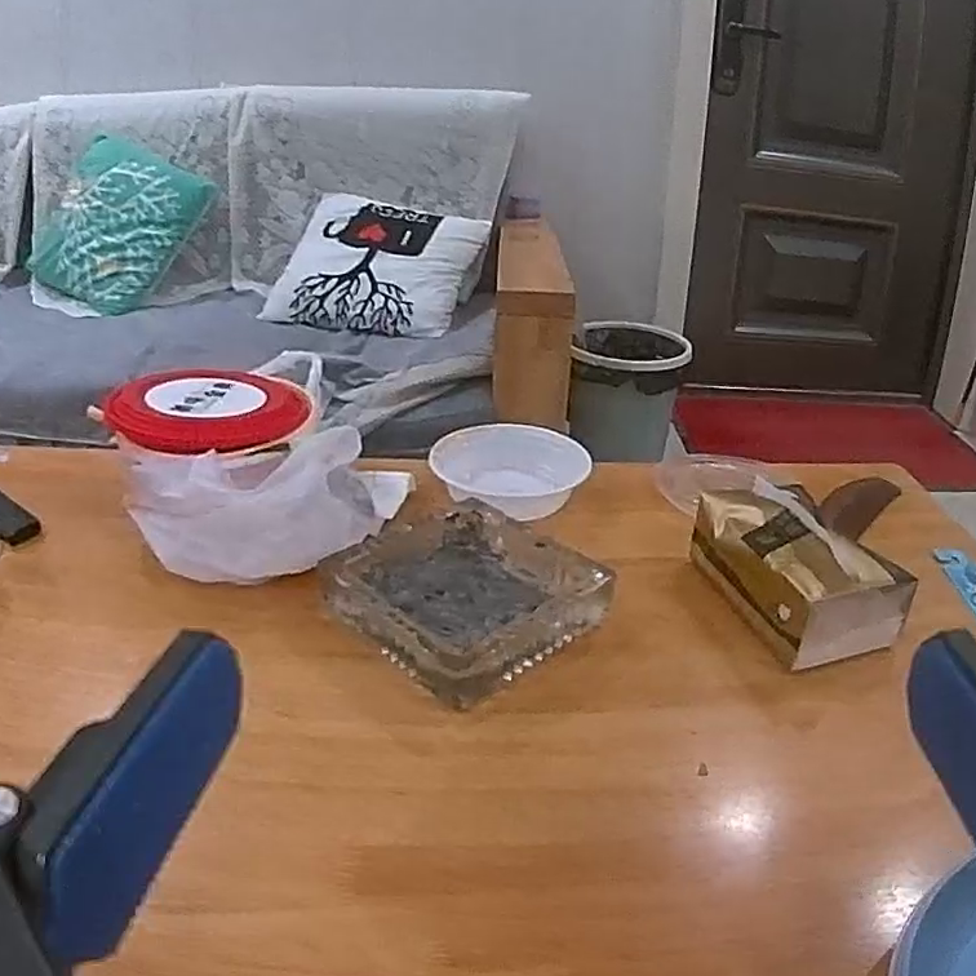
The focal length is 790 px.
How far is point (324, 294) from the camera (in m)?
1.46
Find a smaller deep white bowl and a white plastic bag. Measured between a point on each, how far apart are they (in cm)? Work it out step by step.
Smaller deep white bowl: pixel (526, 471), depth ≈ 74.4 cm
White plastic bag: pixel (253, 519), depth ≈ 50.6 cm
Offset in the image plane ≈ 17.4 cm
Depth offset = 74.4 - 50.6 = 23.8 cm
Straight-line distance = √(offset in the image plane² + depth offset²) = √(17.4² + 23.8²) = 29.5 cm
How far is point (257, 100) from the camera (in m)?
1.57
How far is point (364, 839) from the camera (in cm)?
35.4
